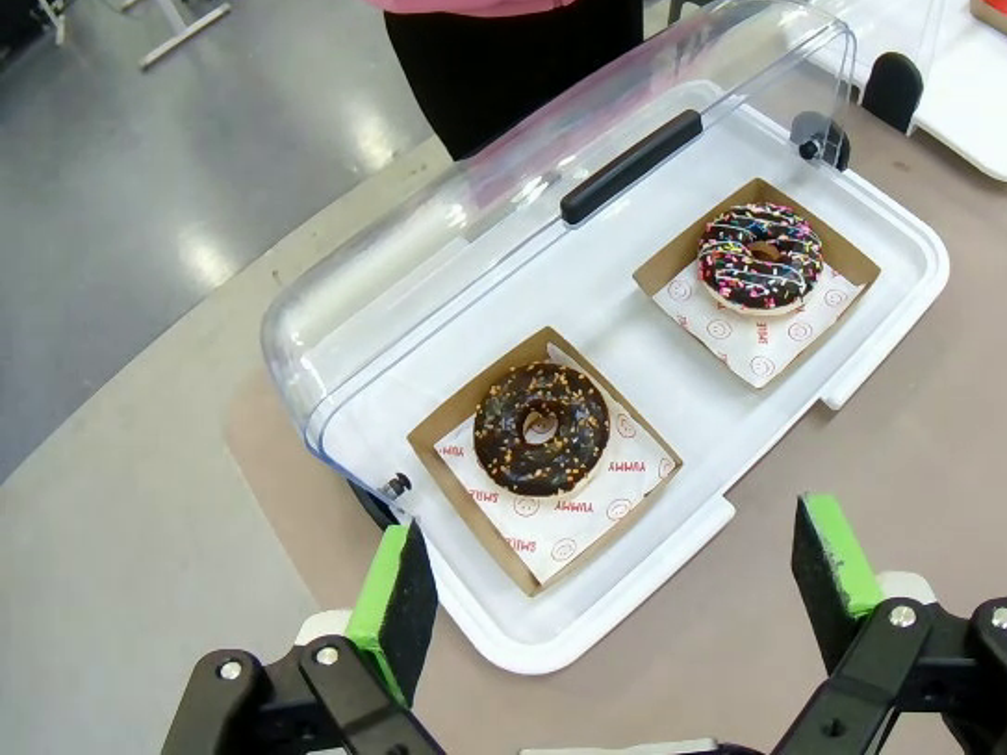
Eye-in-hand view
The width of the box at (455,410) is 13.5 centimetres.
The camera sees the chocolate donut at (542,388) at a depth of 44.3 centimetres.
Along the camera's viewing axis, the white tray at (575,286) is 52.4 centimetres out.
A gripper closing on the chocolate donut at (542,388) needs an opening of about 9.0 centimetres.
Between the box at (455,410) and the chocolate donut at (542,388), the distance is 6.9 centimetres.
